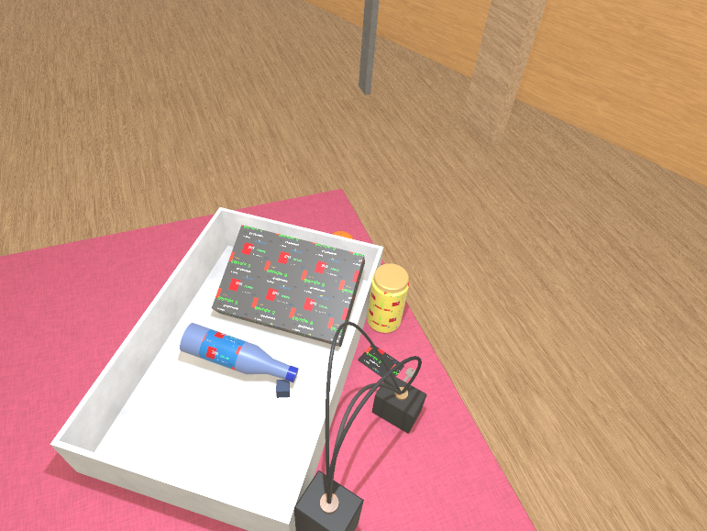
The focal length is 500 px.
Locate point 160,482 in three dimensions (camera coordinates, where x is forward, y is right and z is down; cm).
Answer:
(76.0, -29.5, 33.4)

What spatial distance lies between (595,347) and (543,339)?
0.655 feet

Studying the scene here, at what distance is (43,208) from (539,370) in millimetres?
2230

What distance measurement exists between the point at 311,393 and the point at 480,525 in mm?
383

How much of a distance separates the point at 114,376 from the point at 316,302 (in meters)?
0.41

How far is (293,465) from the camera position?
35.35 inches

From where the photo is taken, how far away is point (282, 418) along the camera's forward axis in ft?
3.14

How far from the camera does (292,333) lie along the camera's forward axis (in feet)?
3.55

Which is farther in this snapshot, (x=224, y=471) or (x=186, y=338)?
(x=186, y=338)

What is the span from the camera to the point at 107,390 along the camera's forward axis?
886 millimetres

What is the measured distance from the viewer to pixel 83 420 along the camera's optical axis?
83.8 centimetres

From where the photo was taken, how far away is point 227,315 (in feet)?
3.64

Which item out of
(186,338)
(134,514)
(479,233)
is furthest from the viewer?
(479,233)

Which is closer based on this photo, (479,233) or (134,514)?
(134,514)

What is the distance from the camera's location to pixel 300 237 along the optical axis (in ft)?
3.81

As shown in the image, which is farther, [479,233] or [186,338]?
[479,233]

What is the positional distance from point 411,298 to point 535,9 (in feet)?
4.76

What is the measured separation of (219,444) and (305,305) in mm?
315

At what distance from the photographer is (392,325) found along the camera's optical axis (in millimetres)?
1085

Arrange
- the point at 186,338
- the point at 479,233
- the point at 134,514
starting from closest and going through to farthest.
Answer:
the point at 134,514
the point at 186,338
the point at 479,233

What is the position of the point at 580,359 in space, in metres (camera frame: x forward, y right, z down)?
(1.881, 0.857, 0.356)

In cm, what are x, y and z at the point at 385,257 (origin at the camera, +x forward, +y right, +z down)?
(217.9, 14.0, -3.5)

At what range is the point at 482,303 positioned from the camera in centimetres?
203.8
